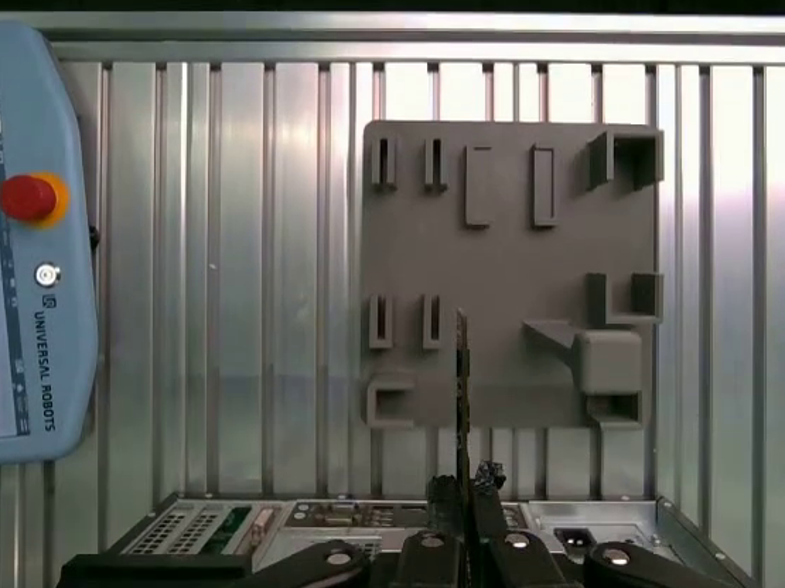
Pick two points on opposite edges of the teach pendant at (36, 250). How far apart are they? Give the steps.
Actual size ≈ 28.6 cm
Endpoints: (36, 31), (36, 461)
Size in pixels = 461 - 31 = 430 px
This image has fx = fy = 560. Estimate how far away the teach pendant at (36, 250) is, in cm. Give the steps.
Distance from the camera = focal length · actual size / size in pixels = 560 · 28.6 / 430 = 37.2 cm
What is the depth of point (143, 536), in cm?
33.2
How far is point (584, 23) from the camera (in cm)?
40.3
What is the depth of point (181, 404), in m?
0.402
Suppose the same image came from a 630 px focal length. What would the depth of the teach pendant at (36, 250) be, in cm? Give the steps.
Distance from the camera = focal length · actual size / size in pixels = 630 · 28.6 / 430 = 41.9 cm
